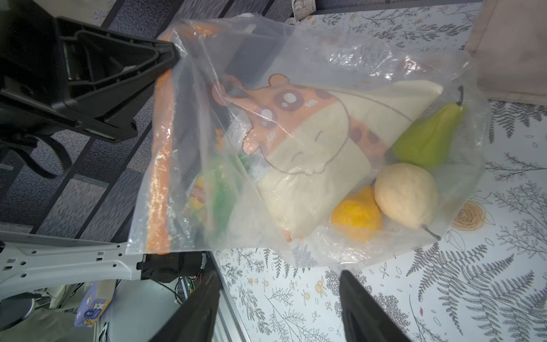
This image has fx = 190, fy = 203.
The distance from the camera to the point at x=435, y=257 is 0.253 meters.
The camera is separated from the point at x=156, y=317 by 0.519 meters.
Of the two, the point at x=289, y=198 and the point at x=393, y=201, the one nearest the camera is the point at x=289, y=198.
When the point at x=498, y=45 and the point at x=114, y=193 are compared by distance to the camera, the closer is the point at x=498, y=45.
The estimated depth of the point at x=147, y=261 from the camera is 0.386 meters.
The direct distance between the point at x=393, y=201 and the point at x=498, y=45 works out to 0.241 meters.
